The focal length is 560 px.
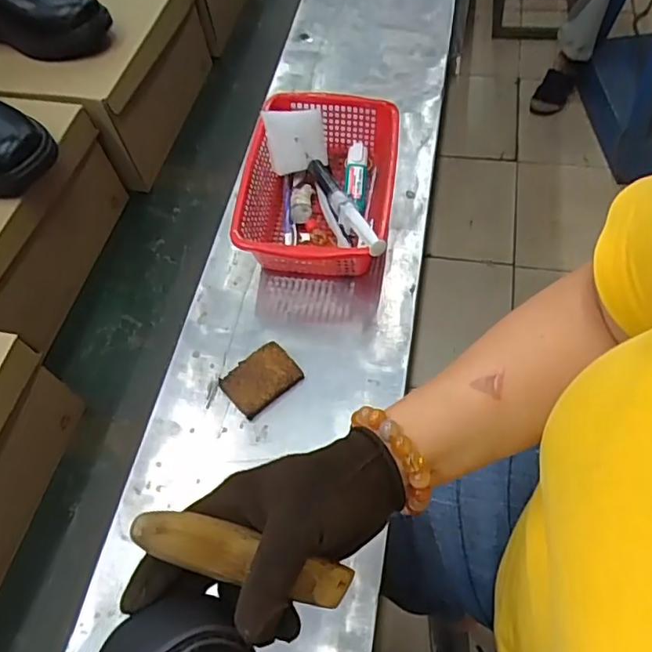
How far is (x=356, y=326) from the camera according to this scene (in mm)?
562

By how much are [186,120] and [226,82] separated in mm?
91

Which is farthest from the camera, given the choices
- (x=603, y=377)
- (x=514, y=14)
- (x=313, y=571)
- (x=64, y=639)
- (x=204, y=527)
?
(x=514, y=14)

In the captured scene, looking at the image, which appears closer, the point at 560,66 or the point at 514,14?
the point at 560,66

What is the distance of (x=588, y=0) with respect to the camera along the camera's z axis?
1637 mm

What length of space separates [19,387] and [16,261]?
0.433ft

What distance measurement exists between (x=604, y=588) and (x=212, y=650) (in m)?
0.16

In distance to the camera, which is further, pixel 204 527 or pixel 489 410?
pixel 489 410

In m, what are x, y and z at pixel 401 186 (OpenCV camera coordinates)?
(0.088, -0.161, 0.649)

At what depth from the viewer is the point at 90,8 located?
2.018 ft

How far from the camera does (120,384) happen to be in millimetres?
568

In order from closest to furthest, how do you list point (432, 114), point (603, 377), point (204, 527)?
point (603, 377) < point (204, 527) < point (432, 114)

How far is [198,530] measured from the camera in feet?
0.86

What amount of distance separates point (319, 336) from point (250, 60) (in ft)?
1.68

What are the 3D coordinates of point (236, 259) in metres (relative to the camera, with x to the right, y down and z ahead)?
(-0.095, -0.070, 0.605)

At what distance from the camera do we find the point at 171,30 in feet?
2.40

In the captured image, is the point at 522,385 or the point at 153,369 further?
the point at 153,369

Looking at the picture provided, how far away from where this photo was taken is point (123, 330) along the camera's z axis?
1.962 feet

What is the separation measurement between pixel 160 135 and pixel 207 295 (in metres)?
0.29

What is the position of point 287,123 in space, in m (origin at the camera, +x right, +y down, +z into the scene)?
(-0.042, -0.220, 0.618)

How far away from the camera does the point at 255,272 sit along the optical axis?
59.5 cm

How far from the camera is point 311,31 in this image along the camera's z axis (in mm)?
818

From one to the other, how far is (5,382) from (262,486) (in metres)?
0.27
